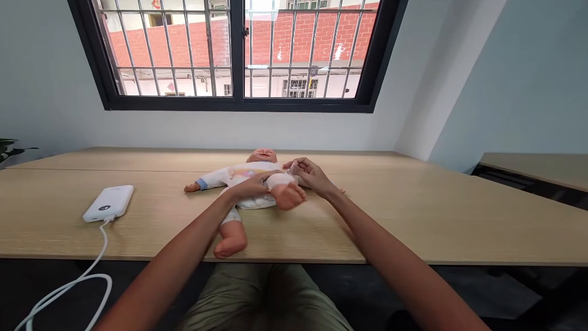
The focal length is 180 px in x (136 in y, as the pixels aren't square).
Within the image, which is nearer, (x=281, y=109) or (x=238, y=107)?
(x=238, y=107)

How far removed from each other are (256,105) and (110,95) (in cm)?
77.8

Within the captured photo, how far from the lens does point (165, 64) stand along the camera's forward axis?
342.1cm

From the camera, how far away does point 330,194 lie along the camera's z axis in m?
0.399

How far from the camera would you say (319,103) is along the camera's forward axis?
100.3 cm

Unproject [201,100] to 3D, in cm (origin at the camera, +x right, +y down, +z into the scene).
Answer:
(-48.1, -45.7, 81.5)

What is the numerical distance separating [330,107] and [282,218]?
34.86 inches

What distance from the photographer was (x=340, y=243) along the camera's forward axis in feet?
1.227

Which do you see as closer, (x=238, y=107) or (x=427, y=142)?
(x=238, y=107)

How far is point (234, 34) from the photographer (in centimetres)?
68.7

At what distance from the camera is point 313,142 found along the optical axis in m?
1.589

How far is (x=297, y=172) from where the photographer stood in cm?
42.5

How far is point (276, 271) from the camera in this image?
46.0 centimetres

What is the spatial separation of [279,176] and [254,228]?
15.1 centimetres

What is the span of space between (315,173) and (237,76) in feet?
2.560

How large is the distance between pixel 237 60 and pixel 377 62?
68.3 centimetres

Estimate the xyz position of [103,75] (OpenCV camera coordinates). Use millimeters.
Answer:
(-938, -591, 645)

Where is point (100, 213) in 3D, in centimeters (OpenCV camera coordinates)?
(-41.9, 14.3, 31.5)

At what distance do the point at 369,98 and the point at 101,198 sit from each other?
1220 millimetres

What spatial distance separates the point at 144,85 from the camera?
458.8 centimetres
